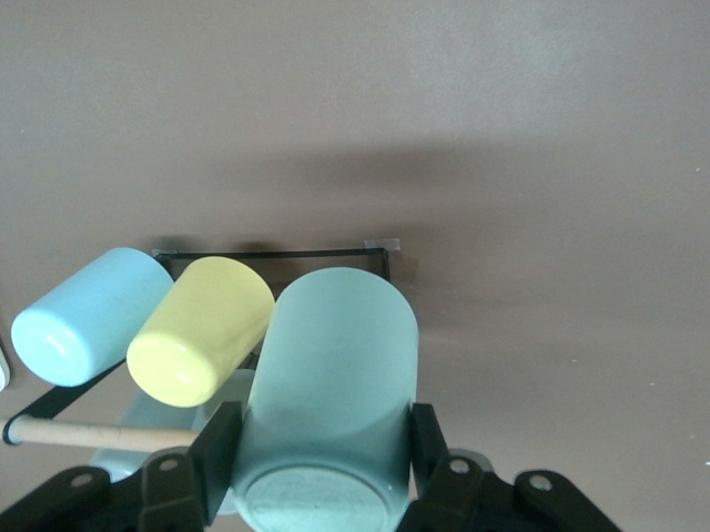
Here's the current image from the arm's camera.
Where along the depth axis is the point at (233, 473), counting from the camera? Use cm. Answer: 13.1 cm.
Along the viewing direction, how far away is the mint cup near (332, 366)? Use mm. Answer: 143 mm.
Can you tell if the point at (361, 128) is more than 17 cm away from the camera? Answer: Yes.
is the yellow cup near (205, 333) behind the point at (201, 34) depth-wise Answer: No.
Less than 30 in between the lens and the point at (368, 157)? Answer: Yes.
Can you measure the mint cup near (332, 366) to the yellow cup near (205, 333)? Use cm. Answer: 13.6 cm.
